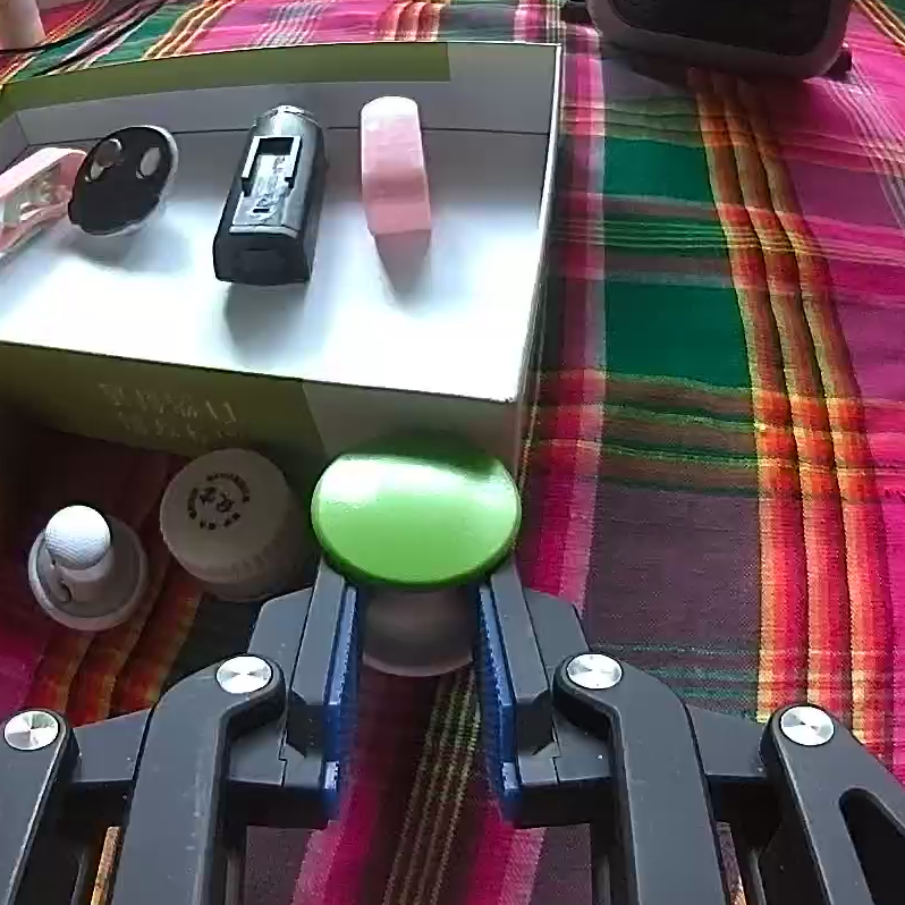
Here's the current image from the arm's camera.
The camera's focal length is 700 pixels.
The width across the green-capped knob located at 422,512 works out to 3.3 centimeters.
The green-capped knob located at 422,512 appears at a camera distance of 10.8 centimeters.
